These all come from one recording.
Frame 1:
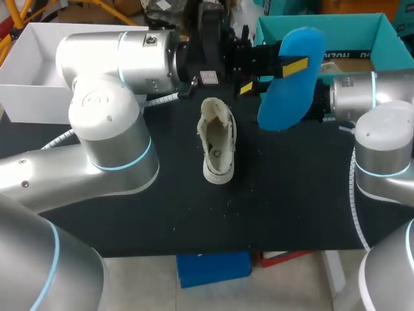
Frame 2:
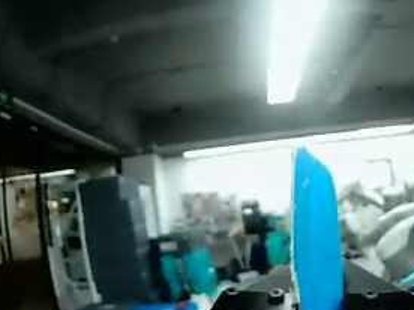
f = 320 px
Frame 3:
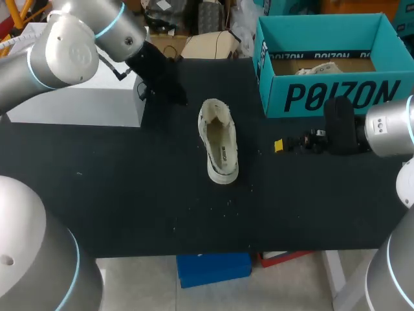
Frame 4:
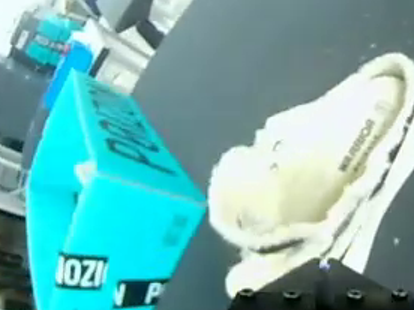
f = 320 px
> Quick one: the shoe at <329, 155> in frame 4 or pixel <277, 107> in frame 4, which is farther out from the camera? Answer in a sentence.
Pixel <277, 107> in frame 4 is farther.
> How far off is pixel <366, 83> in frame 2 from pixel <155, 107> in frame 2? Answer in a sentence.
It's about 11.5 ft.
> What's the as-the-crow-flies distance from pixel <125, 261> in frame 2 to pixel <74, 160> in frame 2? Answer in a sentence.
I get 13.6 ft.
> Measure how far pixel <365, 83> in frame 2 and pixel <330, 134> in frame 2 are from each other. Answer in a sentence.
My estimate is 3.7 ft.
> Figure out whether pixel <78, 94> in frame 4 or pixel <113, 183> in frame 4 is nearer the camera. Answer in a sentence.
Pixel <113, 183> in frame 4 is nearer.
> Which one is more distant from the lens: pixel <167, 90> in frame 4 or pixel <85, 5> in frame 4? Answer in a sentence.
Pixel <85, 5> in frame 4 is farther.
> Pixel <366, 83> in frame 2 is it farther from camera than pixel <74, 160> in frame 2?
No.
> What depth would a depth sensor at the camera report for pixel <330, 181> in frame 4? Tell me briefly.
Approximately 0.8 ft.
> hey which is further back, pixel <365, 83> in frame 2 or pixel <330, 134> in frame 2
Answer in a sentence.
That's pixel <330, 134> in frame 2.
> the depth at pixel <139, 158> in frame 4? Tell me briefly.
1.3 ft from the camera.
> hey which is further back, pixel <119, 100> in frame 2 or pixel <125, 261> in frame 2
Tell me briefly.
pixel <119, 100> in frame 2
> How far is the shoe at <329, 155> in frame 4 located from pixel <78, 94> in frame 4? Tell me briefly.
Estimated: 1.3 ft.
